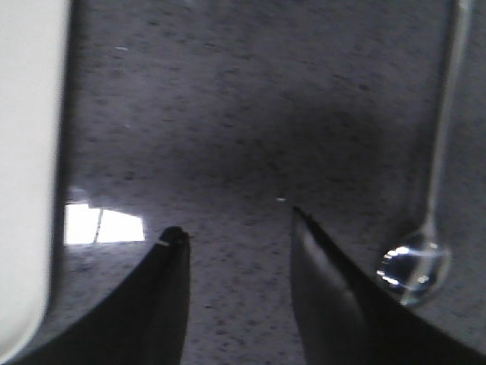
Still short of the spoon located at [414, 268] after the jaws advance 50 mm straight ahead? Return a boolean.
true
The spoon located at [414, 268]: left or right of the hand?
Right, judging by the image.
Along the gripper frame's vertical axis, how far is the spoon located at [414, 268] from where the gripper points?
The gripper should go 74 mm down.
